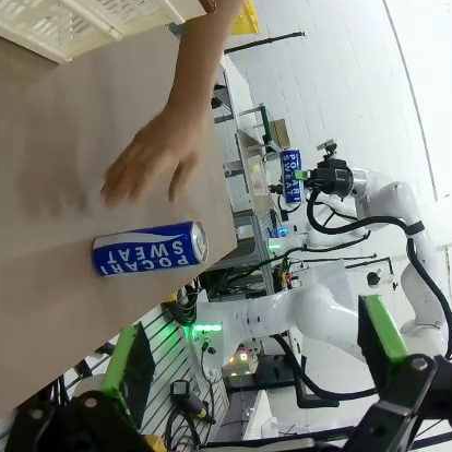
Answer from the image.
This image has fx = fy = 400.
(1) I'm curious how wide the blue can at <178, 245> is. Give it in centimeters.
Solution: Approx. 4.8cm
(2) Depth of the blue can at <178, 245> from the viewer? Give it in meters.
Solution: Approx. 0.428m
